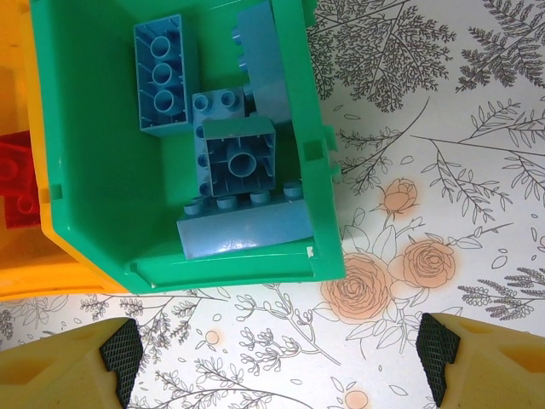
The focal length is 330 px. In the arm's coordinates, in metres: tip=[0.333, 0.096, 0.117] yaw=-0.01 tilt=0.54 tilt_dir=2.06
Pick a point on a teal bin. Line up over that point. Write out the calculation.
Teal bin: pixel (84, 213)
Where the gripper would land: (317, 282)
Offset right in the picture ≈ -0.097 m
Offset up in the picture ≈ 0.035 m
Picture right, in the arm's axes = (cos(yaw), sin(yaw)) = (cos(-0.01), sin(-0.01)) = (1.000, -0.010)
Picture up, in the arm's axes = (-sin(yaw), cos(yaw)) = (0.010, 1.000)
Move = offset right × picture right + offset up × picture up = -0.097 × (1.000, -0.010) + 0.035 × (0.010, 1.000) = (-0.097, 0.036) m
Target = tip + move = (0.333, 0.096) + (-0.097, 0.036) = (0.236, 0.132) m
Length of the move = √((-0.097)² + 0.036²) = 0.103 m
Lined up to begin with (within 0.02 m)? 0.103 ≥ 0.02, so no
